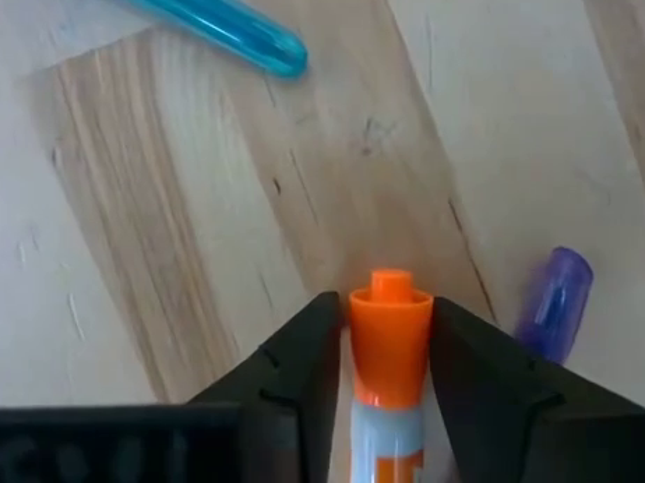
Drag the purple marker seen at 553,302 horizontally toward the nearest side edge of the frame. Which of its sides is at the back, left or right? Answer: left
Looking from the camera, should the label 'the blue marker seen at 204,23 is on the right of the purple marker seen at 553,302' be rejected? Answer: yes
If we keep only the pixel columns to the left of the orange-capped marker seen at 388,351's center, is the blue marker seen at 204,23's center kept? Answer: yes
